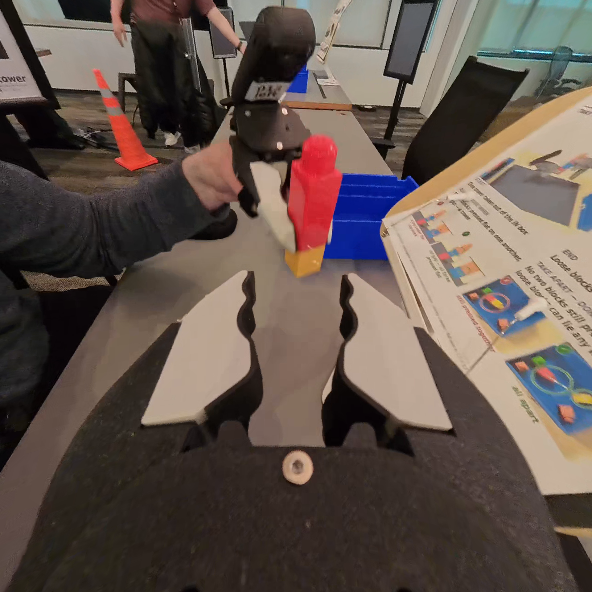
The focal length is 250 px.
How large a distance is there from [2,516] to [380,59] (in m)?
5.665

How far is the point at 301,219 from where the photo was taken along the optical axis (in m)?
0.221

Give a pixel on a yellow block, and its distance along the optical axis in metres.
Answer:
(304, 262), 0.265 metres

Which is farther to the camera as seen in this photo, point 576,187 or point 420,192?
point 420,192

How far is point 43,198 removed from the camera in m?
0.323

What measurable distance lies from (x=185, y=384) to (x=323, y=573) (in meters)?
0.050

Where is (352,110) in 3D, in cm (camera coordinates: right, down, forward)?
(97.8, -321.0, 429.2)

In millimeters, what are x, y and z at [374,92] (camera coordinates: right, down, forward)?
(1347, -3470, 4245)

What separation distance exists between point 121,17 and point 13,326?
8.843 feet

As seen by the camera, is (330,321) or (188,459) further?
(330,321)

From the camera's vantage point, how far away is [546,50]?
375.8 centimetres

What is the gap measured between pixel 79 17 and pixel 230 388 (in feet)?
14.601

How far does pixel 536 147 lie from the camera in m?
0.244

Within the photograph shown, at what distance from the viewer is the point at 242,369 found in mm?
73

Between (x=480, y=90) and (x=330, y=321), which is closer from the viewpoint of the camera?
(x=330, y=321)

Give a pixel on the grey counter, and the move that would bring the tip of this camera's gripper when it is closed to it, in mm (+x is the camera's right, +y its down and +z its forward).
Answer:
(154, 304), offset (-251, 26, 295)

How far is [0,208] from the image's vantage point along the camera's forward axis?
28.8cm

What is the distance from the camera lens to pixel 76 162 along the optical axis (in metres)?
2.458

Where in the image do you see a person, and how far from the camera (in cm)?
(166,64), 171.4 cm

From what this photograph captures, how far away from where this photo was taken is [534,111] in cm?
26.8
